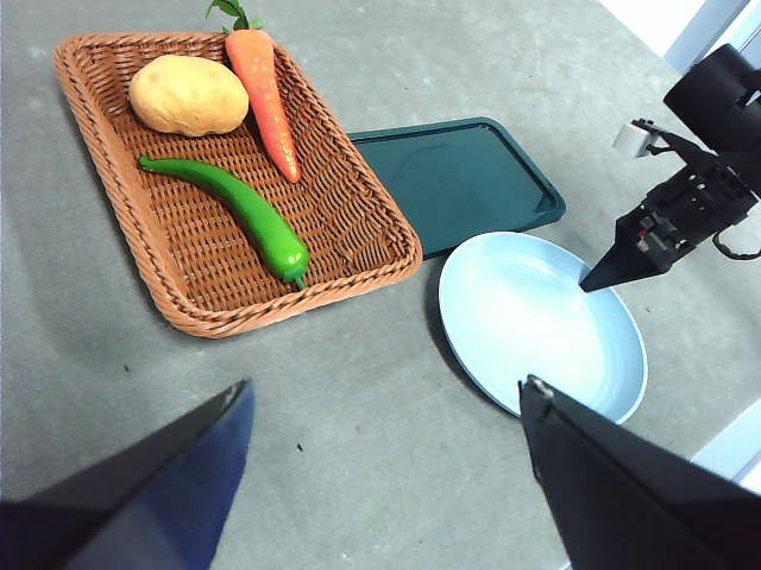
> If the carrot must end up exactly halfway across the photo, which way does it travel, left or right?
right
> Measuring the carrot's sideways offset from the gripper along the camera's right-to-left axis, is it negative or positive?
positive
